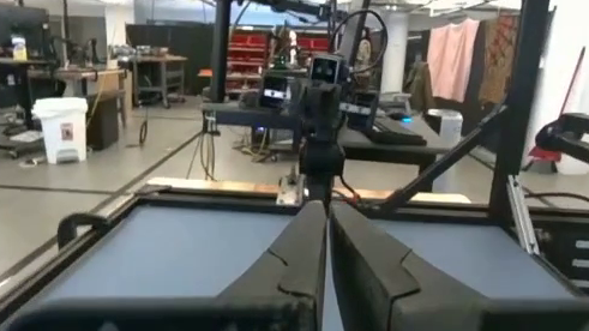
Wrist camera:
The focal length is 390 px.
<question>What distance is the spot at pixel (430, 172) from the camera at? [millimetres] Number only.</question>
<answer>784</answer>
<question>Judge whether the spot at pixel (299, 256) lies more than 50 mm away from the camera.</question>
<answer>yep</answer>
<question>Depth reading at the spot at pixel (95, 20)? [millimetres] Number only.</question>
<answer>5123</answer>
